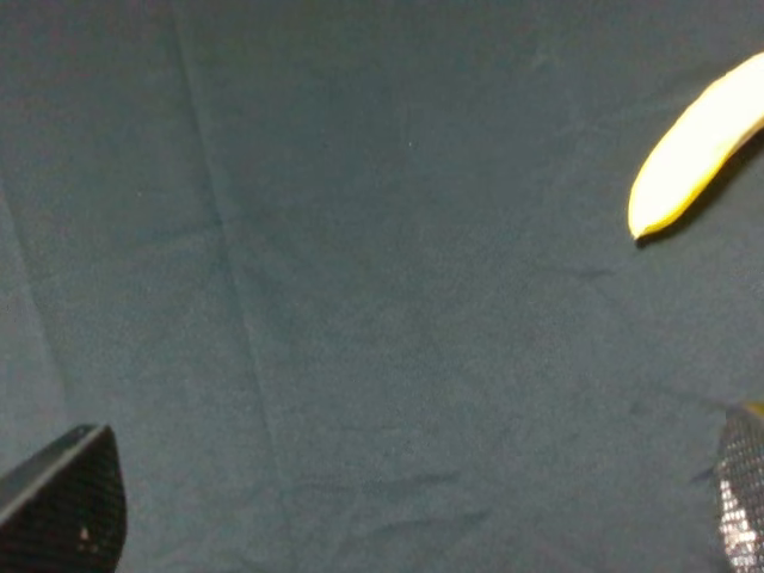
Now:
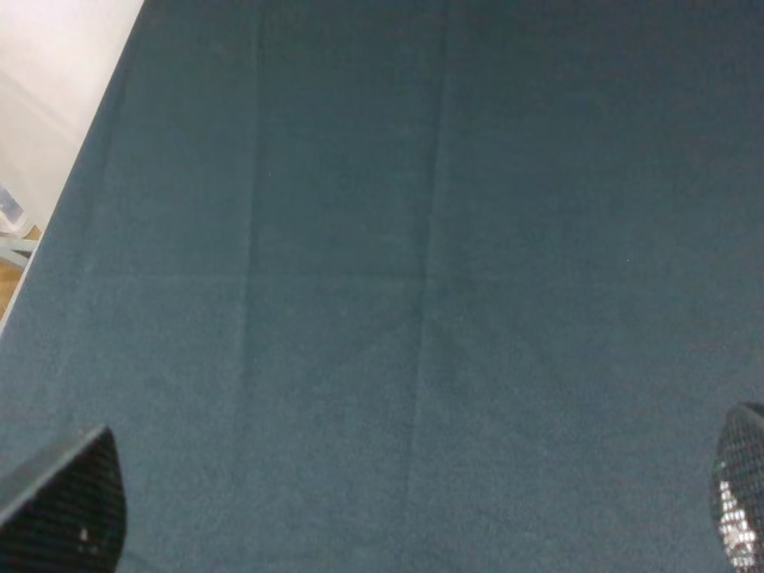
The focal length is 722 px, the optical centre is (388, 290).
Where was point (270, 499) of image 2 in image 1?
[135, 498]
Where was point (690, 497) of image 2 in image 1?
[524, 342]
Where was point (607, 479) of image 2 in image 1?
[448, 354]
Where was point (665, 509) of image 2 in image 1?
[506, 361]
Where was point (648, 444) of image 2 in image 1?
[476, 309]
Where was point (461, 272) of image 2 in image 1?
[255, 207]
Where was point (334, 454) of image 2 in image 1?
[186, 430]
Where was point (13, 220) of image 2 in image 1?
out of view
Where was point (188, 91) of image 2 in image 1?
out of view
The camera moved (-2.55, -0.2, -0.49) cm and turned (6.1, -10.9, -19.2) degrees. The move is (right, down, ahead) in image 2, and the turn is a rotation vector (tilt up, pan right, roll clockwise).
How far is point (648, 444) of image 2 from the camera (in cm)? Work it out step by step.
Same point in image 1: (476, 309)
Lens distortion: small
Without the rotation = (476, 309) rotated by (-6.1, 10.9, 19.2) degrees = (595, 441)
Parallax in x = 595 - 648 = -53 px
Pixels from centre = 595 - 388 = 207 px
Depth = (focal length * move right - pixels from centre * move ahead) / parallax = (722 * (-2.55) - 207 * (-0.49)) / (-53) = (-1841.1 - (-101.43)) / (-53) = -1739.67 / (-53) = 32.8 cm
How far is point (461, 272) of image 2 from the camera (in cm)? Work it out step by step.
Same point in image 1: (255, 207)
Lens distortion: small
Without the rotation = (255, 207) rotated by (-6.1, 10.9, 19.2) degrees = (413, 268)
Parallax in x = 413 - 461 = -48 px
Pixels from centre = 413 - 388 = 25 px
Depth = (focal length * move right - pixels from centre * move ahead) / parallax = (722 * (-2.55) - 25 * (-0.49)) / (-48) = (-1841.1 - (-12.25)) / (-48) = -1828.85 / (-48) = 38.1 cm
